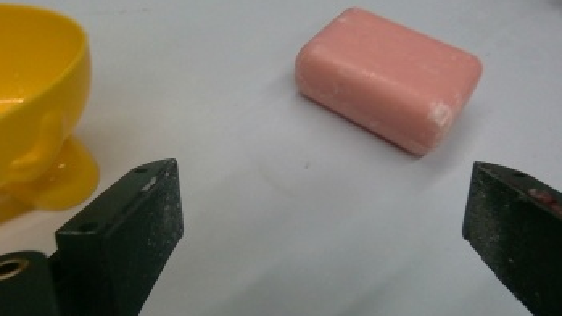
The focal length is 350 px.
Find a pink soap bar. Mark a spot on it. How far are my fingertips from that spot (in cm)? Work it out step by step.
Where the fingertips would meet: pixel (318, 181), depth: about 11.4 cm
Pink soap bar: pixel (388, 76), depth: about 15.1 cm
Forward = object depth - fingertip depth = 15.1 - 11.4 = 3.7 cm
Right of the fingertips: about 3.4 cm
Down from the fingertips: about -4.3 cm
Straight-line distance = sqrt(forward^2 + right^2 + down^2) = sqrt(3.7^2 + 3.4^2 + (-4.3)^2) = 6.6 cm
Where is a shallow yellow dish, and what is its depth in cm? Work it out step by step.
Location: (18, 70)
Edges: (22, 7), (22, 199)
Apparent size = 199 - 7 = 192 px
True size: about 7.2 cm
Distance = focal length * true size / apparent size = 350 * 7.2 / 192 = 13.1 cm
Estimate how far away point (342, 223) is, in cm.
14.3
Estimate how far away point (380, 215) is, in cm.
14.5
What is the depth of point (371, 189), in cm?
15.2
